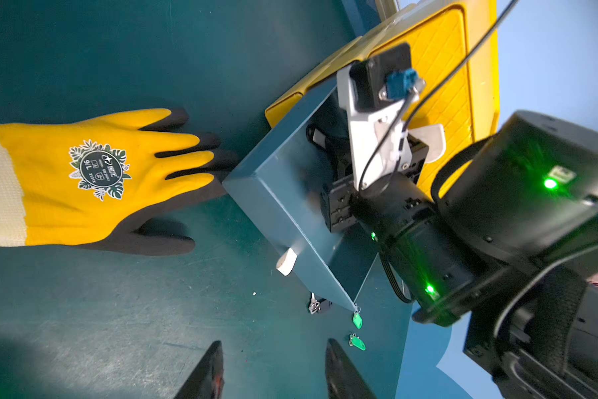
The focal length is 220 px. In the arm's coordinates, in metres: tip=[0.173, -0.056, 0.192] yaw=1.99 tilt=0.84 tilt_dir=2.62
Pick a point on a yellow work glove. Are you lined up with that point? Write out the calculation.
Yellow work glove: at (67, 185)
Where the gripper would land if lowered straight down: (157, 263)
Error right in the image: about -0.067 m
Error up in the image: about 0.068 m
Image right, in the arm's axes = (cos(yaw), sin(yaw)) = (cos(1.99), sin(1.99)) = (-0.407, 0.913)
Image up, in the arm's axes = (-sin(yaw), cos(yaw)) = (-0.913, -0.407)
Move = error right * image right + error up * image up = -0.067 * (-0.407, 0.913) + 0.068 * (-0.913, -0.407) = (-0.035, -0.089) m
New position = tip + move = (0.173, -0.056) + (-0.035, -0.089) = (0.138, -0.145) m
Distance to move = sqrt((-0.035)^2 + (-0.089)^2) = 0.096 m
Lined up (within 0.02 m)? 0.096 >= 0.02, so no
